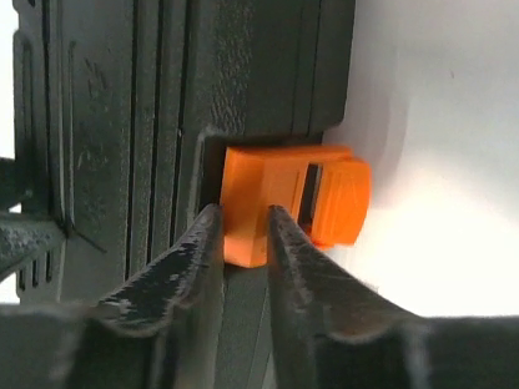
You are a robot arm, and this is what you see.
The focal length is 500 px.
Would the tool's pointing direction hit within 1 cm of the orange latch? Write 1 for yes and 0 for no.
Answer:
0
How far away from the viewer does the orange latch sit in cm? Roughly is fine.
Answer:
16 cm
